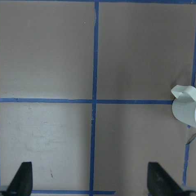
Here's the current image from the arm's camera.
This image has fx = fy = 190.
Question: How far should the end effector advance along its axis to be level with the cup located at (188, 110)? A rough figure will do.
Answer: Around 23 centimetres forward.

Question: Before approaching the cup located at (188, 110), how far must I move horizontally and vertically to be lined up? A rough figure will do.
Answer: The move is 22 centimetres to the right and 1 centimetre up.

